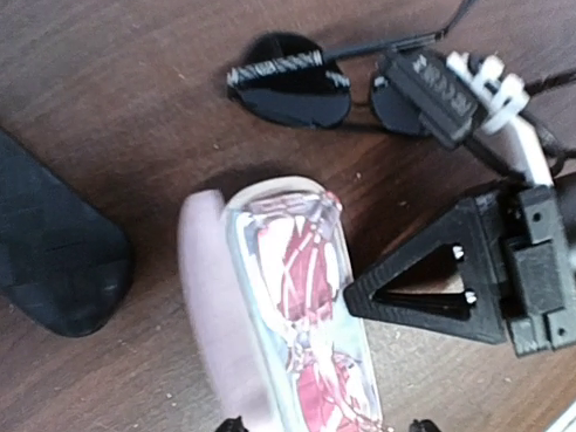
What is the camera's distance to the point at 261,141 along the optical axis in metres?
0.206

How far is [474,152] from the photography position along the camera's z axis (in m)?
0.168

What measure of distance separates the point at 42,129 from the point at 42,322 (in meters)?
0.104

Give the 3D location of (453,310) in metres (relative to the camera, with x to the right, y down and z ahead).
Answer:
(0.076, 0.044, 0.168)

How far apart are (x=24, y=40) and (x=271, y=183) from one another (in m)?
0.176

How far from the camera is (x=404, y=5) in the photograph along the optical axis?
0.733 ft

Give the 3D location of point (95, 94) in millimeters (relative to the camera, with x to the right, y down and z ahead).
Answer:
(-106, -67, 192)

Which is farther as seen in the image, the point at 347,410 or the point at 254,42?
the point at 254,42

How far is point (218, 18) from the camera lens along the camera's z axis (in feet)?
0.671

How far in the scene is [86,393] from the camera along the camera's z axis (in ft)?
0.605

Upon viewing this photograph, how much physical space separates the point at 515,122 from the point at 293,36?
127 millimetres

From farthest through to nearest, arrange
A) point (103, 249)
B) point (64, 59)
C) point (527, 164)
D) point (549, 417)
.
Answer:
point (549, 417) → point (64, 59) → point (103, 249) → point (527, 164)

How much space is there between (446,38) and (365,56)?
6.3 cm

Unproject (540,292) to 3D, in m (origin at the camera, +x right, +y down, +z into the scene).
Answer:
(0.091, 0.027, 0.120)

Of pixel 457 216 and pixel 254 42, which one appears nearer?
pixel 457 216

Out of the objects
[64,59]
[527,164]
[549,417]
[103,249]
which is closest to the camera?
[527,164]

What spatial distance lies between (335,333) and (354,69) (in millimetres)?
146

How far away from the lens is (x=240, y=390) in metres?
0.162

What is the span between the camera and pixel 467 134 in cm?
15.6

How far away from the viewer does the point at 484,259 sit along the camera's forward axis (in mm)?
147

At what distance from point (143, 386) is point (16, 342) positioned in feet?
0.258

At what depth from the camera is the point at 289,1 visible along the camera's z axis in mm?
211
